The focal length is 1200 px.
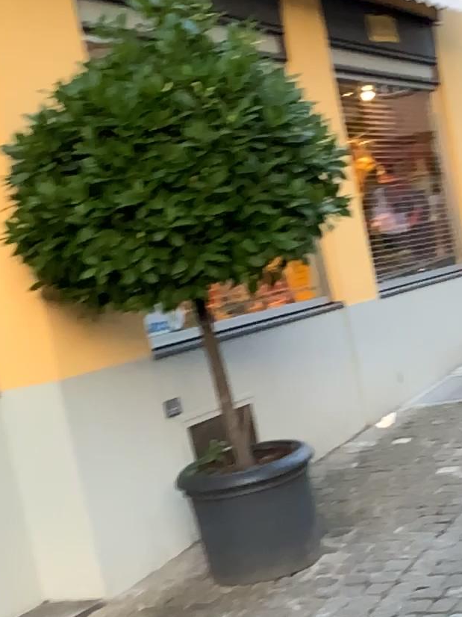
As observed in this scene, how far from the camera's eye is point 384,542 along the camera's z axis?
4.72 metres

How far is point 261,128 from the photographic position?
4.34m

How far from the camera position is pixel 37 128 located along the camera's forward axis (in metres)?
4.49

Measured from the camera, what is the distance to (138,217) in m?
4.15

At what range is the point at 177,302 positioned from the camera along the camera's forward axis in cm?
446

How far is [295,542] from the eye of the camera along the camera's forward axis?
4.67 metres

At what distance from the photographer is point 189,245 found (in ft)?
13.8

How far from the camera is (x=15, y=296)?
484 cm
